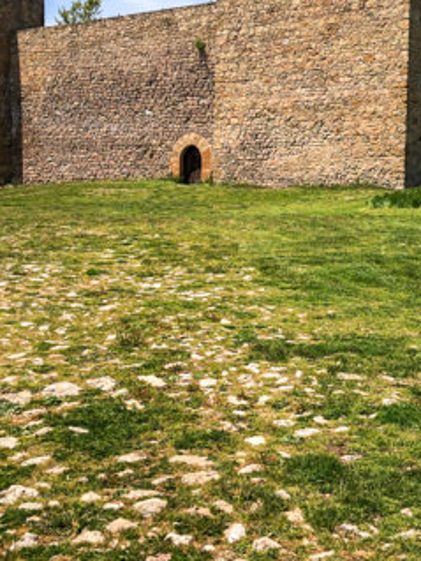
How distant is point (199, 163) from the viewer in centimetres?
2635

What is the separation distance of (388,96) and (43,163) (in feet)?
52.6

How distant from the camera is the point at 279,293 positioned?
8090 mm

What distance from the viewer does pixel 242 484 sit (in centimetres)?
394

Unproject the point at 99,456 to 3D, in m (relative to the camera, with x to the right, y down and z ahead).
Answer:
(-0.61, 0.97, 4.36)

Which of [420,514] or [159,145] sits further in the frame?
[159,145]

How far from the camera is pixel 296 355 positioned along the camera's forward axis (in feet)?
19.6

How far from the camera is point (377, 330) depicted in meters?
6.70

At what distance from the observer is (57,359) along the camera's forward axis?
6050mm

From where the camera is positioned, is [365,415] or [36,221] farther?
[36,221]

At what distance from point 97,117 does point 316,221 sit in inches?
664

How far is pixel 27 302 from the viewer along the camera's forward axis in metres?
7.77

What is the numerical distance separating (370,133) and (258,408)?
1684 centimetres

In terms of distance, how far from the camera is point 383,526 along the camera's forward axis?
353 centimetres

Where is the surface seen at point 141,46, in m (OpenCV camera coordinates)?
(-2.49, -8.48, 26.95)

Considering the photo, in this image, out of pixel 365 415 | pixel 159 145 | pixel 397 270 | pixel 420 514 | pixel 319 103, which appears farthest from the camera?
pixel 159 145

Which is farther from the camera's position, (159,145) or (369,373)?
(159,145)

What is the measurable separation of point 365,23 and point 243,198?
6044mm

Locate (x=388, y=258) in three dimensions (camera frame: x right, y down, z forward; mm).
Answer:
(2384, -298, 9917)

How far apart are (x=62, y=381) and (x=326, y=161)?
1718 centimetres

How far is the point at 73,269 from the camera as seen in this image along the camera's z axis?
9.42m

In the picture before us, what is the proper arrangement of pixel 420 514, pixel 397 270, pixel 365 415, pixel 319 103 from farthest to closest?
pixel 319 103 → pixel 397 270 → pixel 365 415 → pixel 420 514

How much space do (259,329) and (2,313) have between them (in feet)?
8.18
